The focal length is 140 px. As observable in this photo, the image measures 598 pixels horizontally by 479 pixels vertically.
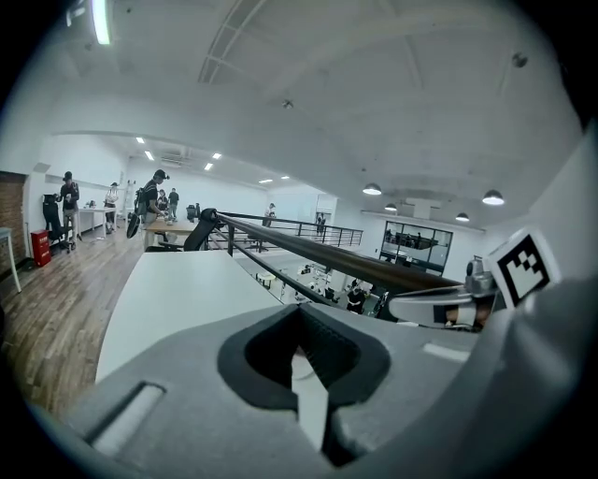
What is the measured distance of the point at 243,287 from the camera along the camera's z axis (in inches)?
23.65

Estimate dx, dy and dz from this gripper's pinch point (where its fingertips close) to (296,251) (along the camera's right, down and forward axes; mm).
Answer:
(-22, 4, 523)

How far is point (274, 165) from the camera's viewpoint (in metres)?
3.150

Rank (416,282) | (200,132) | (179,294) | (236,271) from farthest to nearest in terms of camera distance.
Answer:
(200,132)
(236,271)
(179,294)
(416,282)

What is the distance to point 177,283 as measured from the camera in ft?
1.629

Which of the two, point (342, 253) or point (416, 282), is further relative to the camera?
point (342, 253)

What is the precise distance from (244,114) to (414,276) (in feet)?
11.280

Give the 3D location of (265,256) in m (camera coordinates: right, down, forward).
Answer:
(-0.845, 0.456, 3.437)

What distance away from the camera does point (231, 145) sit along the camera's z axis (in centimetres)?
234.9

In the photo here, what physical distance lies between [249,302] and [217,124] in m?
3.079

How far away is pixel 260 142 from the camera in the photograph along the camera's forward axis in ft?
8.714

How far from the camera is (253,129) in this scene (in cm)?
241.2

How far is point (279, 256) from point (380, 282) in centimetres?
344.7

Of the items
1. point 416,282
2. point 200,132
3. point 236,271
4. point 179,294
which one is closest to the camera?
point 416,282

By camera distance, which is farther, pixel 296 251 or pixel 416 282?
pixel 296 251

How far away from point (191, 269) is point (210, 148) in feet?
8.658

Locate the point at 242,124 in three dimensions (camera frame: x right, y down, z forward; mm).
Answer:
(-1136, -2258, 2241)

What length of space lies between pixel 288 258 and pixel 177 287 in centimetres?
350.0

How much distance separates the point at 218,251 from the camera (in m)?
0.992

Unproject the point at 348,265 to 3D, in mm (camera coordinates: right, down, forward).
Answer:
(161, 89, 454)

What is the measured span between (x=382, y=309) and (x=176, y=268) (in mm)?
947

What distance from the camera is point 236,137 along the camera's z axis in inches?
91.45

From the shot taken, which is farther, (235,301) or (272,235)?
(272,235)

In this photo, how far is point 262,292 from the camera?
592 mm

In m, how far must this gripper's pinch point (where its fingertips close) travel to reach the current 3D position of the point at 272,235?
0.675

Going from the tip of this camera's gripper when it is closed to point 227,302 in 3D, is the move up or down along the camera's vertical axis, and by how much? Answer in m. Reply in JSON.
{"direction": "down", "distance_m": 0.190}

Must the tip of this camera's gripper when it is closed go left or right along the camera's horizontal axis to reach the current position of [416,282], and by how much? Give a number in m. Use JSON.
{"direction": "right", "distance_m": 0.309}
